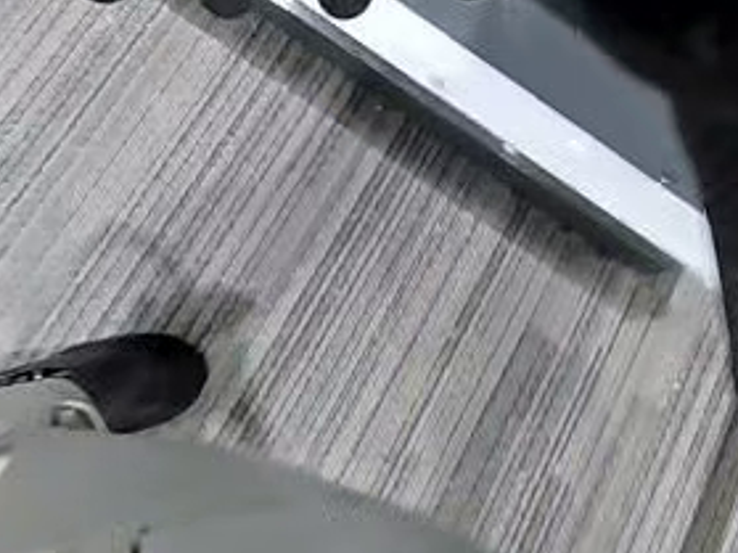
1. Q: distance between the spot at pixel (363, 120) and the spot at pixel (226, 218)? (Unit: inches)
About 6 inches apart.
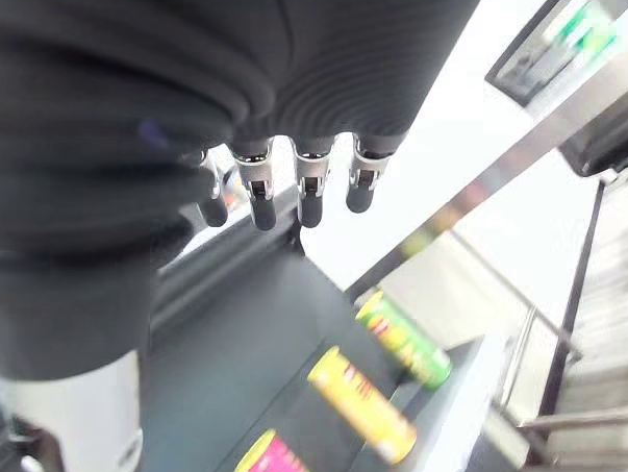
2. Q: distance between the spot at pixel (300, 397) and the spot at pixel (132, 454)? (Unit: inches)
About 25 inches apart.
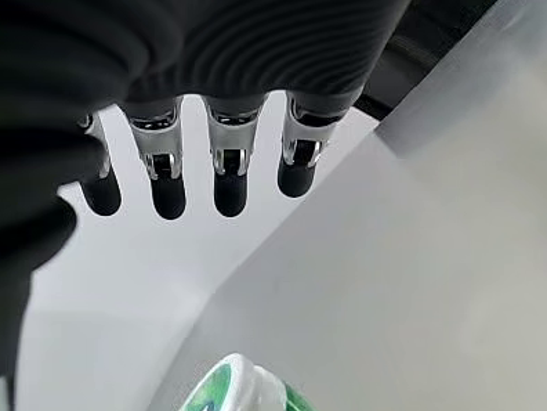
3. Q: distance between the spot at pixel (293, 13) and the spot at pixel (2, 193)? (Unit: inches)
About 2 inches apart.
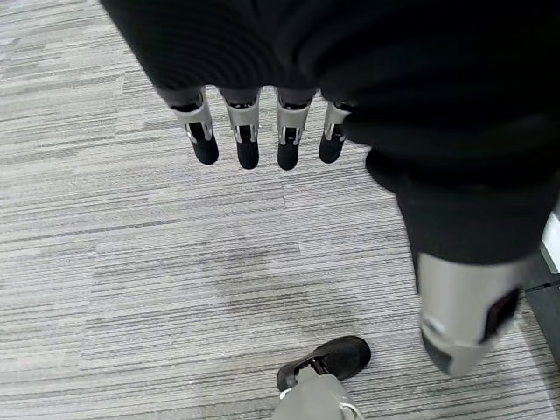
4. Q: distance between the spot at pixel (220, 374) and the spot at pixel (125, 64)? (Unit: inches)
About 42 inches apart.
